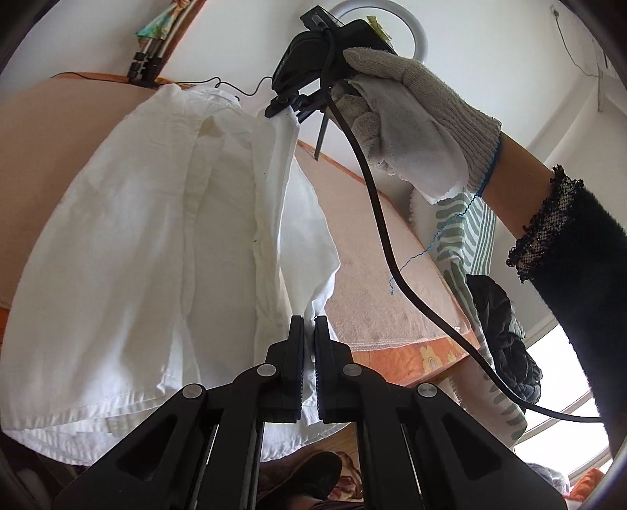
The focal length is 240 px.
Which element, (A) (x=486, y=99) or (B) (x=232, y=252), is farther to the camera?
(A) (x=486, y=99)

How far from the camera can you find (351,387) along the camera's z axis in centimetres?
7.4

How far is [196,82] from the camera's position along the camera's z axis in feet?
1.399

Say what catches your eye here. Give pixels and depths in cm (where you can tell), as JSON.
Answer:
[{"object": "white collared shirt", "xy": [164, 251], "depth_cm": 16.1}, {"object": "striped cloth", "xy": [466, 251]}]

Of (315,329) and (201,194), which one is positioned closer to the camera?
(315,329)

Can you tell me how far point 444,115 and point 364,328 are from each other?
8.53 inches

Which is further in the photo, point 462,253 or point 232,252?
point 462,253

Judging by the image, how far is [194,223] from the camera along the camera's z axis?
0.645 ft

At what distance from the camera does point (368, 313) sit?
0.275m

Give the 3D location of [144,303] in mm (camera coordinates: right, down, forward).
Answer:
(-105, 27, 126)

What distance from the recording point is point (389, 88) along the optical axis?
138 mm

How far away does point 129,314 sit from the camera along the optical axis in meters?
0.114

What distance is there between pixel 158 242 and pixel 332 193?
1.227 feet

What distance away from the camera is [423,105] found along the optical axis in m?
0.129

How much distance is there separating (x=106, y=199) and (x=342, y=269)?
0.891 ft

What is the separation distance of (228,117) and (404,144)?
393mm

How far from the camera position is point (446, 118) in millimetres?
121

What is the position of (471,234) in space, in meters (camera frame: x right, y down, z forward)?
(0.662, -0.107, 0.818)
